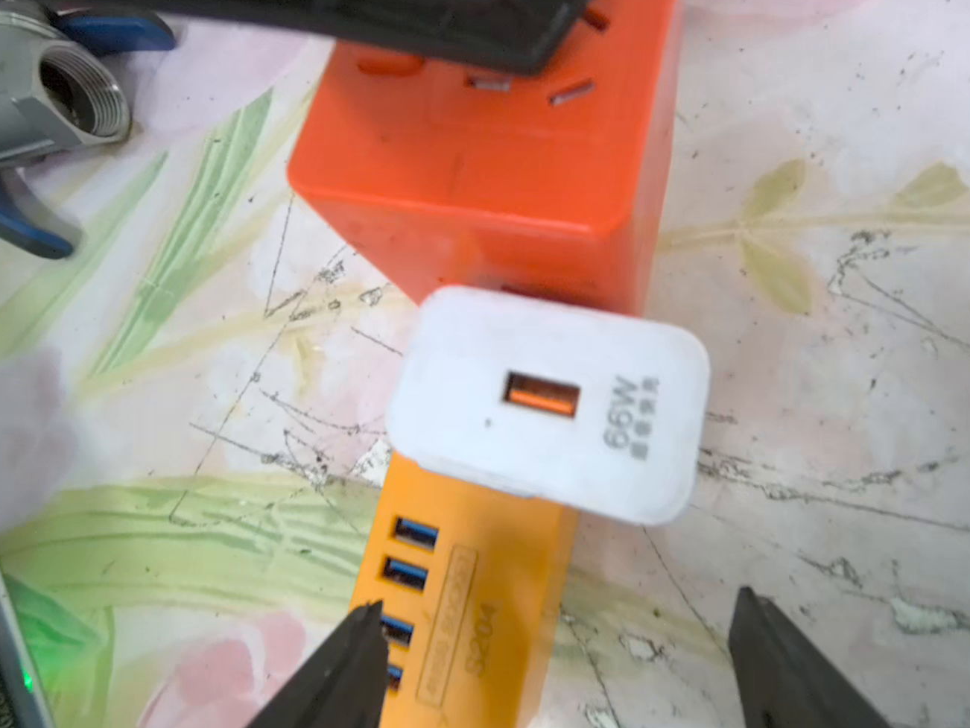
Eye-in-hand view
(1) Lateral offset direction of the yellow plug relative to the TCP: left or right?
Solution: left
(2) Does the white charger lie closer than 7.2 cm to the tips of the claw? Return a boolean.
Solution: True
